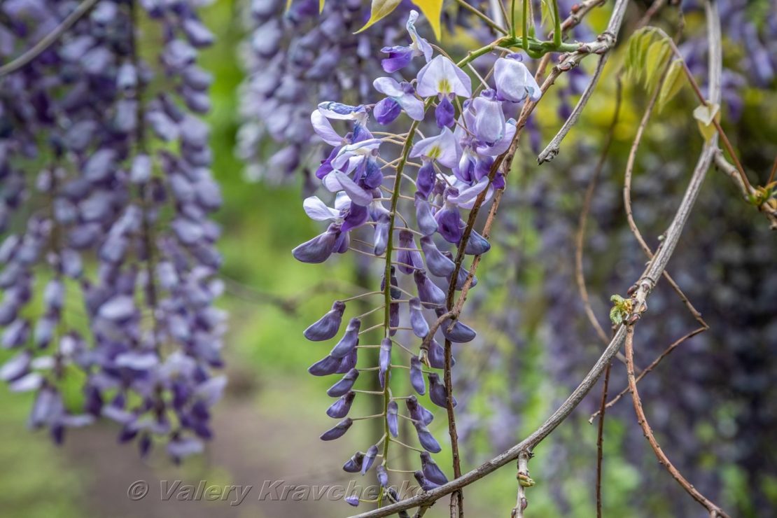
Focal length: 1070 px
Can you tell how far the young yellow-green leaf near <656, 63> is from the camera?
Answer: 64.7 centimetres
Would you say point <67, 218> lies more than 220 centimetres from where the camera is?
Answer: no
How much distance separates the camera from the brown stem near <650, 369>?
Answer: 57.8 centimetres
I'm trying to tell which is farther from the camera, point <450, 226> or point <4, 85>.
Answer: point <4, 85>
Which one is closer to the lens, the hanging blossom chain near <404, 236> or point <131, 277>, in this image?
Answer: the hanging blossom chain near <404, 236>
